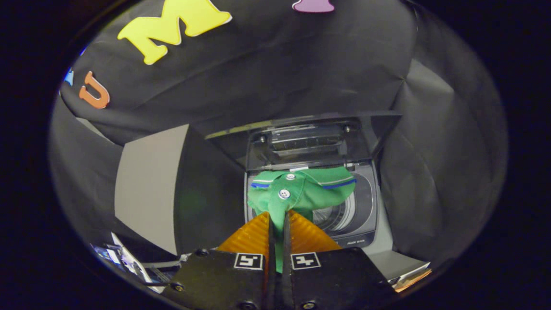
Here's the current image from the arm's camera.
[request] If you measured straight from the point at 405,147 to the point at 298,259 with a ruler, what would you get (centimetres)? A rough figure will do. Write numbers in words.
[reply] seventy-two centimetres
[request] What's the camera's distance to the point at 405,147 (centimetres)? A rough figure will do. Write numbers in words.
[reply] fifty-one centimetres
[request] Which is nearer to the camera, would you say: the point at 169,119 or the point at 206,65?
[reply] the point at 206,65
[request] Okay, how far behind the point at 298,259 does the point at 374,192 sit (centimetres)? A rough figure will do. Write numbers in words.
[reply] thirty centimetres
